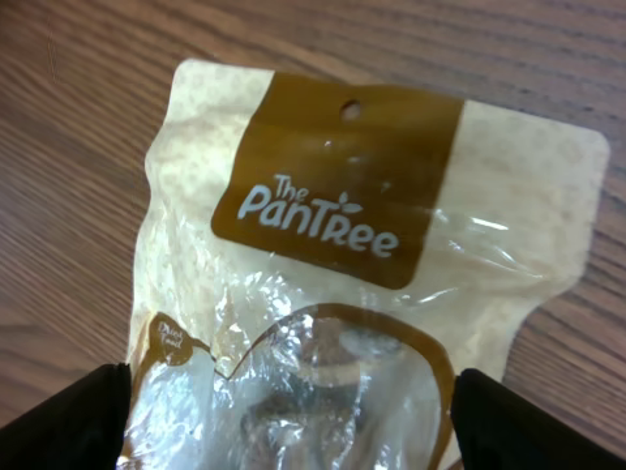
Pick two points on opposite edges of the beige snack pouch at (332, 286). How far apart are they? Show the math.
Real span ~ 15.1 cm
Edge pixels: (134, 261), (528, 312)
Apparent span = sqrt((528 - 134)**2 + (312 - 261)**2) = 397 px
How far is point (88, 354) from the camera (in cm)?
19.6
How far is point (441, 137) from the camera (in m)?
0.143
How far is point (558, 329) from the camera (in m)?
0.137
